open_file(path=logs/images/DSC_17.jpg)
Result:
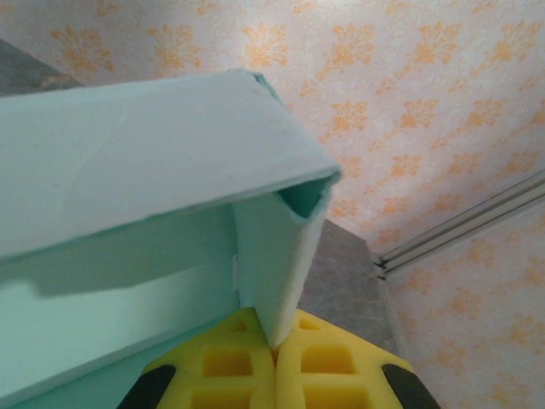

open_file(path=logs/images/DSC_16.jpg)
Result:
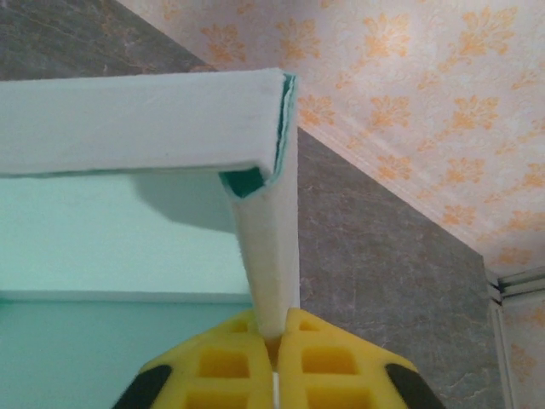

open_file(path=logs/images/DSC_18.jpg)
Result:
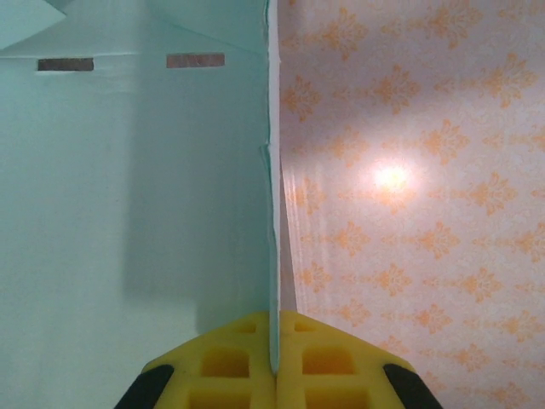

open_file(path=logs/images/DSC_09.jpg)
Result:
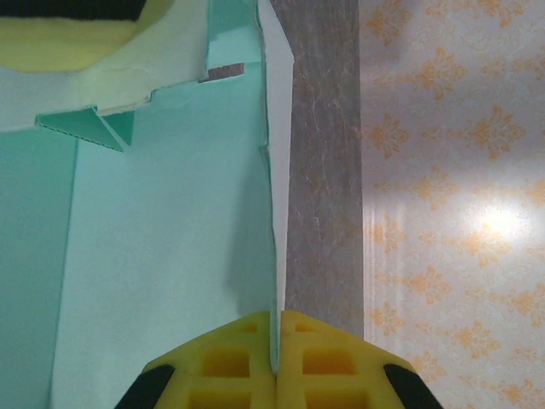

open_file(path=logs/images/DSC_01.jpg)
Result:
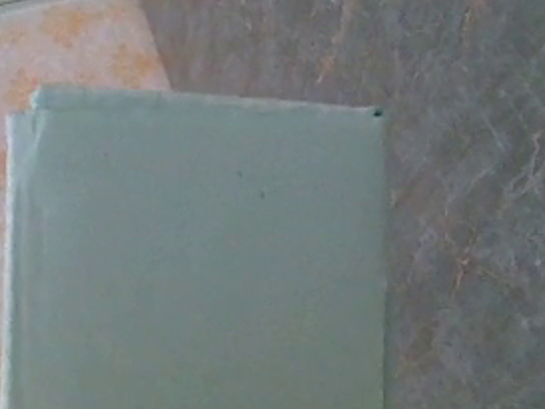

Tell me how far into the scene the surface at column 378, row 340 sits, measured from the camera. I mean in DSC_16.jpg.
14.7 in
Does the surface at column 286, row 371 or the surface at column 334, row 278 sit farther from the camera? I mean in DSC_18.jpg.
the surface at column 334, row 278
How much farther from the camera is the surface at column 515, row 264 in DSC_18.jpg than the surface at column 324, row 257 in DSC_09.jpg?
2.9 in
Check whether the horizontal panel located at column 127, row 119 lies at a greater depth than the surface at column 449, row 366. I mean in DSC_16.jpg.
nope
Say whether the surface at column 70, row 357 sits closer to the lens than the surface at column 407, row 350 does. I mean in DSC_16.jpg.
yep
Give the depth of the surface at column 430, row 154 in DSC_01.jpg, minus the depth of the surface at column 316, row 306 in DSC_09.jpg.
2.4 in
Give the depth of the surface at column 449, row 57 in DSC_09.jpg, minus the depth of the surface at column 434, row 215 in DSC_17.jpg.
-9.1 in
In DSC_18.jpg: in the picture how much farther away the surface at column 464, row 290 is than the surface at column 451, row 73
4.0 in
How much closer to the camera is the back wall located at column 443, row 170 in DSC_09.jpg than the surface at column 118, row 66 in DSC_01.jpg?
19.1 in
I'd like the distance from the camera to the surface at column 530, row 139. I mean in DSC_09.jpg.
14.6 in
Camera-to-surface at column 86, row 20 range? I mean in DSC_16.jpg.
14.1 in
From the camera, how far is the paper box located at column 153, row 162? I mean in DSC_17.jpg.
2.0 in
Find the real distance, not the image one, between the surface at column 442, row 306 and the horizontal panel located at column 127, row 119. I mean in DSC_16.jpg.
19.9 in
